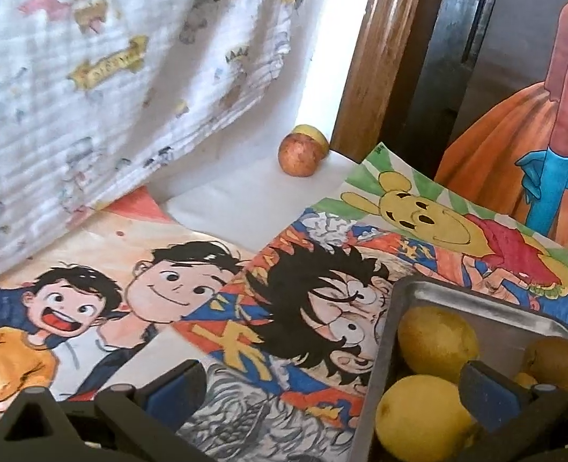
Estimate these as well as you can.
camera to the surface at (x=373, y=229) longer than camera to the surface at (x=325, y=114)? Return a boolean.
Answer: false
Give me the range from the camera to the surface at (x=111, y=356). (Unit: centimeters) Reply in plain English.
Answer: It's 23.9 cm away.
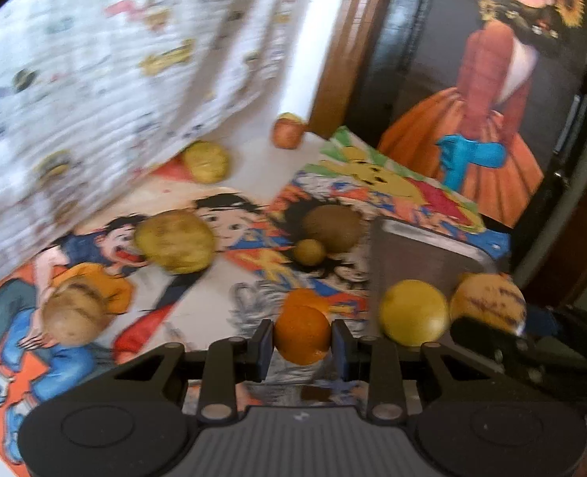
camera to the surface at (x=100, y=88) longer than camera to the surface at (x=530, y=293)? Return a boolean.
Answer: false
Give me the range from the camera to the surface at (x=216, y=291). (Unit: centimeters) Reply in plain English.
Answer: It's 22.2 cm away.
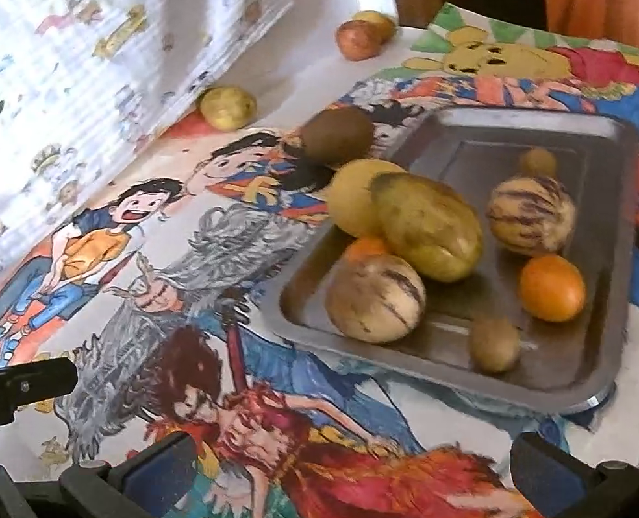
camera to the surface at (x=367, y=173) longer than camera to the surface at (x=365, y=143)? Return a boolean.
Answer: false
Give me the range from the camera to the surface at (x=352, y=401). (Unit: centimeters) Reply in plain English.
Answer: It's 23.9 cm away.
